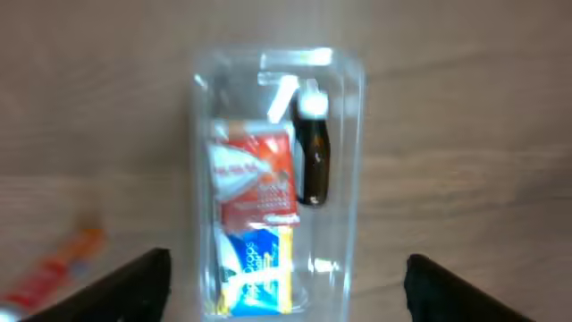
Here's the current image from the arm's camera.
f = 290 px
Is the target, the bottle at (310, 114), left or right of where the fingers are? Right
In the gripper's camera frame: up or down to point at the container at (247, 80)? Up
What side-to-side motion aligns the claw with the container (centimeters)? A rough figure will do. Write numbers in words. Left by four centimetres
Measured only along the gripper's pointing direction, how far away from the fingertips is the bottle at (310, 114) (centimeters)? A rough figure will do. Write numbers in words. Twenty centimetres
How far in front of the end effector tip, along its axis, is the container (centimeters)? A rough figure will do. Write numbers in words. Twenty-four centimetres
